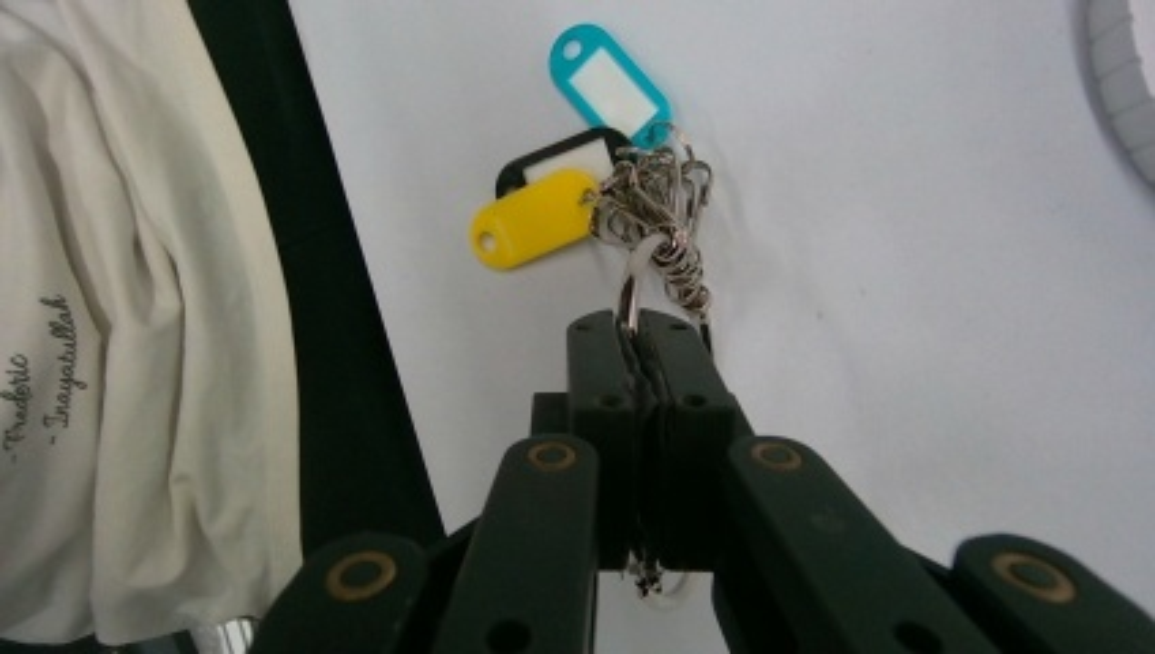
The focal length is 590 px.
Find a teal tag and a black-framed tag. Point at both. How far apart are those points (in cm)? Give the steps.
Teal tag: pixel (608, 83), depth ≈ 18.3 cm
Black-framed tag: pixel (546, 159), depth ≈ 19.2 cm
Gap in the image plane ≈ 2.9 cm
Depth gap = 19.2 − 18.3 = 0.9 cm
Total distance = √(gap in the image plane² + depth gap²) = √(2.9² + 0.9²) = 3.0 cm
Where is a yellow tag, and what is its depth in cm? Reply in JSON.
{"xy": [535, 219], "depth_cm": 18.9}
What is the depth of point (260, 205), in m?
0.31
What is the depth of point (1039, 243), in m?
0.16
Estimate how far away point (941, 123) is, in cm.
16.2
